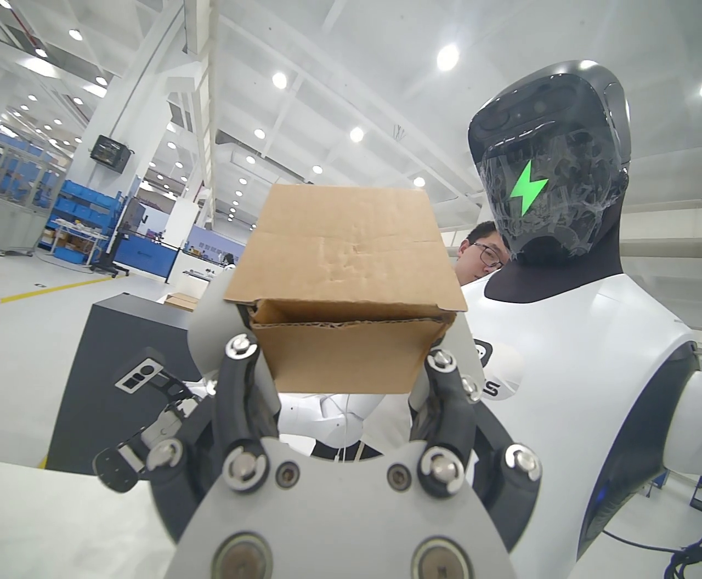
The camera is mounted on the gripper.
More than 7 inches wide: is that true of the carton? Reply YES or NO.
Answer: NO
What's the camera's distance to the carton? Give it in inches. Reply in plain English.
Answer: The carton appears at a camera distance of 3.8 inches.
